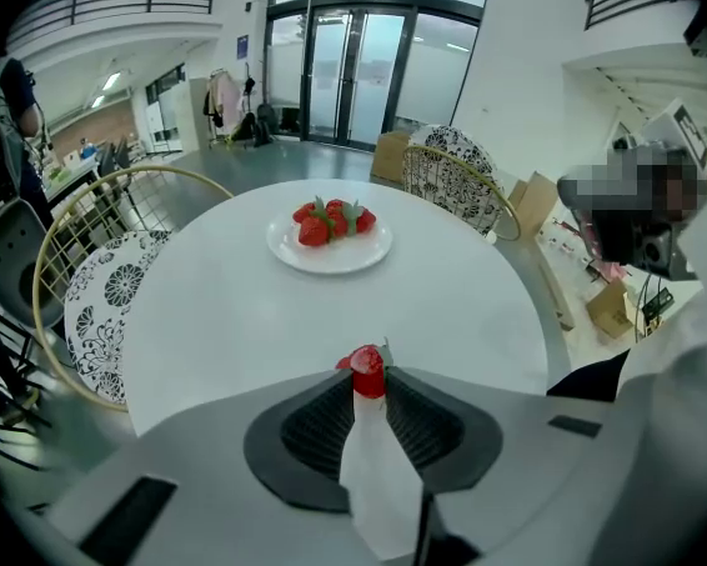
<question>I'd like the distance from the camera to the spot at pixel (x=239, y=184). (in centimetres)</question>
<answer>Roughly 195.6 cm.</answer>
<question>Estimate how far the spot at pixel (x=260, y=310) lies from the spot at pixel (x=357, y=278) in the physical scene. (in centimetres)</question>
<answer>Roughly 9.7 cm.</answer>
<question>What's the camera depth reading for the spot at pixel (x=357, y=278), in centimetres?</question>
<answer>Roughly 19.1 cm.</answer>
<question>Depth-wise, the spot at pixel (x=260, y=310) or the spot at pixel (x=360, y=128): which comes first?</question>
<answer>The spot at pixel (x=260, y=310).</answer>
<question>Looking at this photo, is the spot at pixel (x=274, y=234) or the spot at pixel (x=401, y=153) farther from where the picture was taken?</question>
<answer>The spot at pixel (x=401, y=153).</answer>
